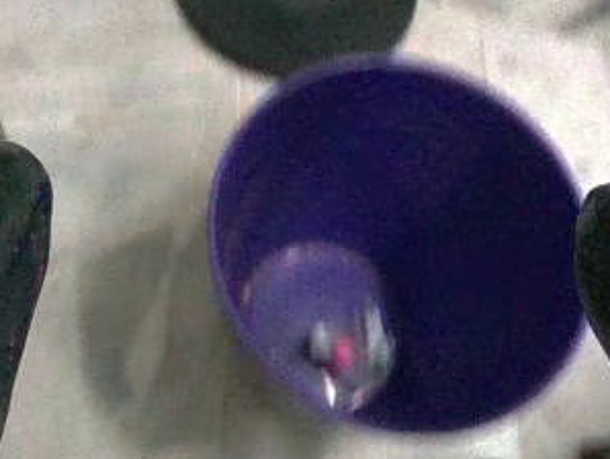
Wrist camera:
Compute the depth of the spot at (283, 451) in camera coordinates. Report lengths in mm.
About 776 mm.
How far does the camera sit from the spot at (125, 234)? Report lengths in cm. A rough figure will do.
About 81 cm.
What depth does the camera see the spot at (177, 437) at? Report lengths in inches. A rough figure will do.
About 30 in.
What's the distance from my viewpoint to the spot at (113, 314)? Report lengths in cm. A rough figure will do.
About 78 cm.
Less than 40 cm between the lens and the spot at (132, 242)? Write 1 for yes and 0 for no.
0
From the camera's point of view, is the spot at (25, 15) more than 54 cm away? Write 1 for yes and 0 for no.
1
